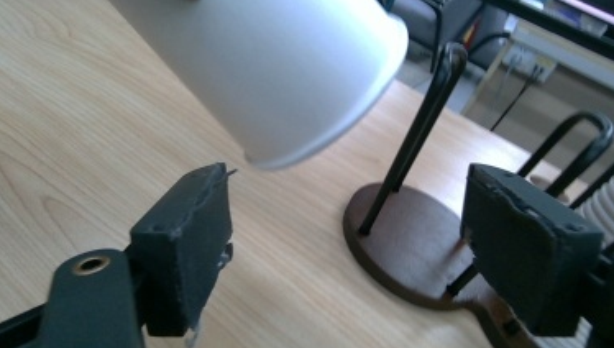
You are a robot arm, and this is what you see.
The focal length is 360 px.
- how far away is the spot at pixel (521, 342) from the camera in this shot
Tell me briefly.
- Depth: 20.1 cm.
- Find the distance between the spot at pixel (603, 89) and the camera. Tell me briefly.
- Roughly 123.9 cm from the viewpoint.
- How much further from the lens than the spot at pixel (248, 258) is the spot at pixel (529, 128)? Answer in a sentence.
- It's 121.1 cm farther away.
